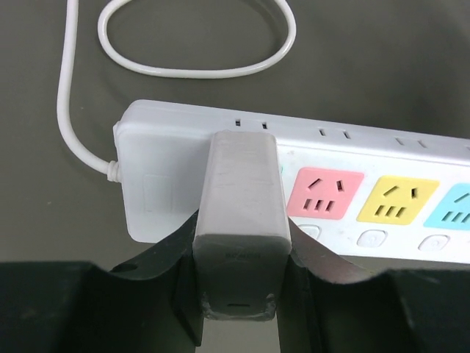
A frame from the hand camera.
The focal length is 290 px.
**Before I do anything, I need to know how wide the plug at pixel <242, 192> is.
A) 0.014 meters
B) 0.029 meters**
B)

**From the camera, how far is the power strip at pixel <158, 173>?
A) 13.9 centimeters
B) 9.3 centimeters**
A)

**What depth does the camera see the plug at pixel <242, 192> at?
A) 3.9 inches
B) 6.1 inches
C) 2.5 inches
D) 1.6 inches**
A)

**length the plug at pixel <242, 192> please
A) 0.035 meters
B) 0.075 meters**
B)

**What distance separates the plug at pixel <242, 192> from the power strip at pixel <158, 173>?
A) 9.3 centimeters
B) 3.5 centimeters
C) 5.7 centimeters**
C)

